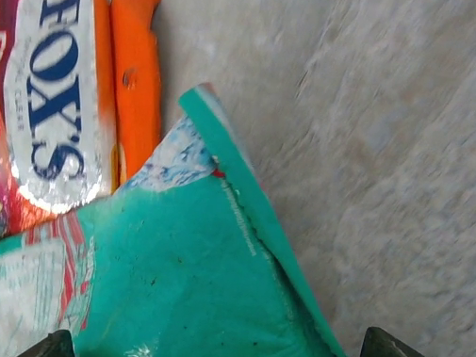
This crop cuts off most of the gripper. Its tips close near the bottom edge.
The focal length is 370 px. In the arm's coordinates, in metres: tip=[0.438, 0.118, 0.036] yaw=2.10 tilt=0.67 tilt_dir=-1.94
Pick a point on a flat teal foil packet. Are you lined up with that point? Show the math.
Flat teal foil packet: at (174, 303)
Spot straight below the gripper: (217, 349)
Offset right in the picture ≈ -0.006 m
Offset up in the picture ≈ 0.014 m
Picture right, in the arm's axes = (cos(yaw), sin(yaw)) = (cos(2.10), sin(2.10)) = (-0.505, 0.863)
Picture up, in the arm's axes = (-sin(yaw), cos(yaw)) = (-0.863, -0.505)
Move = offset right * picture right + offset up * picture up = -0.006 * (-0.505, 0.863) + 0.014 * (-0.863, -0.505) = (-0.009, -0.012) m
Goal = tip + move = (0.438, 0.118) + (-0.009, -0.012) = (0.429, 0.106) m
Distance to move = sqrt((-0.009)^2 + (-0.012)^2) = 0.015 m
Lined up (within 0.02 m)? 0.015 < 0.02, so yes
